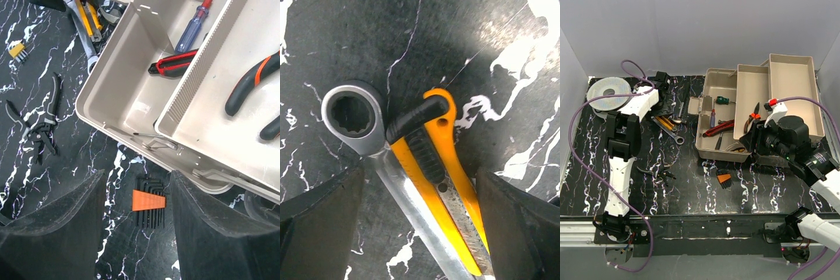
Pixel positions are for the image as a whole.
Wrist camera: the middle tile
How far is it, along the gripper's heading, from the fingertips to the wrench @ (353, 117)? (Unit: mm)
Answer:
Approximately 19 mm
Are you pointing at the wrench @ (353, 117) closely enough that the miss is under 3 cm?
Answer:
Nope
